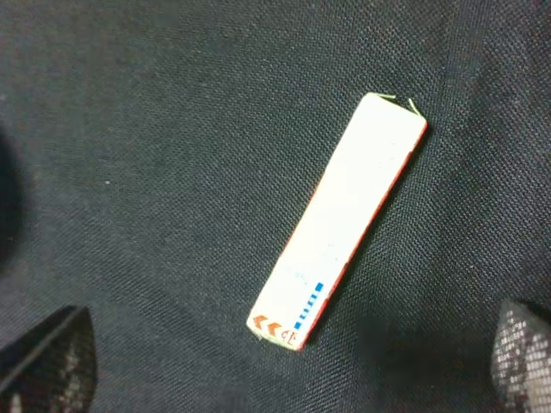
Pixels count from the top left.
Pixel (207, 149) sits 26 cm from the camera.
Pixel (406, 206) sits 25 cm from the camera.
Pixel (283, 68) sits 25 cm from the camera.
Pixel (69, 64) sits 26 cm from the camera.
